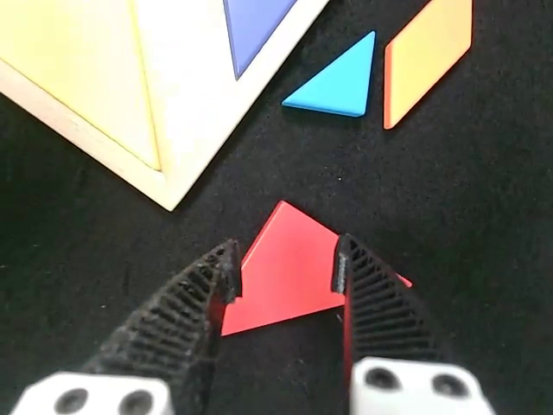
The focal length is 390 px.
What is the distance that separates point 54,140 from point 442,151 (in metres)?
0.164

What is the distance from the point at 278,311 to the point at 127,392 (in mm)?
98

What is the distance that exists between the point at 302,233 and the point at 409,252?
52 mm

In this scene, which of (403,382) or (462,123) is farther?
(462,123)

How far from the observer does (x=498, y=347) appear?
7.34 inches

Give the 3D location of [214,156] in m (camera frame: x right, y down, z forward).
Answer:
(-0.024, -0.019, 0.164)

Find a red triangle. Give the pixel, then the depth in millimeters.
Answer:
[290, 285], 166 millimeters

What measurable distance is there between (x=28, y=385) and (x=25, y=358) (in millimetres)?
12

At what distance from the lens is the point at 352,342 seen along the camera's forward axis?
3.51 inches

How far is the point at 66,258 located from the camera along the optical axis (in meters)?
0.160

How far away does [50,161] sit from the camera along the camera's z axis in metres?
0.156

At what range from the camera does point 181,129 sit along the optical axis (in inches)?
6.32

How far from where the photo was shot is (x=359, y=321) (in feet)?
0.311

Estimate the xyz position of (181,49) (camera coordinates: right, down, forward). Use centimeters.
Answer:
(-3.6, -6.1, 15.9)

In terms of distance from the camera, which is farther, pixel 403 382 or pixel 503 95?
pixel 503 95

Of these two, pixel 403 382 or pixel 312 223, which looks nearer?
pixel 403 382

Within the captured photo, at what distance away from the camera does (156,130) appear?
0.523ft

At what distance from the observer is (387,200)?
0.174 metres

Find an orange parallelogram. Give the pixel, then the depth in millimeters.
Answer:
[427,59], 164 millimeters

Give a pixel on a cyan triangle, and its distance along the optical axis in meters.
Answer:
[340, 81], 0.160 meters
